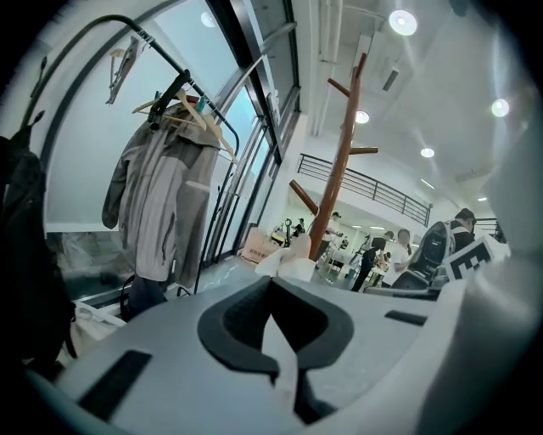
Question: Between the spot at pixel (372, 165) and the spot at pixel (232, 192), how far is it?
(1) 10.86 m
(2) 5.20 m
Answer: 2

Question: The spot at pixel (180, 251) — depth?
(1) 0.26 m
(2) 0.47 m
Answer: 2

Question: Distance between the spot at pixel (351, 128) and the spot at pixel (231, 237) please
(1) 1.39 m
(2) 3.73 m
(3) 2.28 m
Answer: 3

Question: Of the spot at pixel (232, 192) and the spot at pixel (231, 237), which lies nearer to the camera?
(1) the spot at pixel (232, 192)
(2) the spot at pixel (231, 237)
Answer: 1

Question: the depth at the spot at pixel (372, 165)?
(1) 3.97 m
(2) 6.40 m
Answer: 1

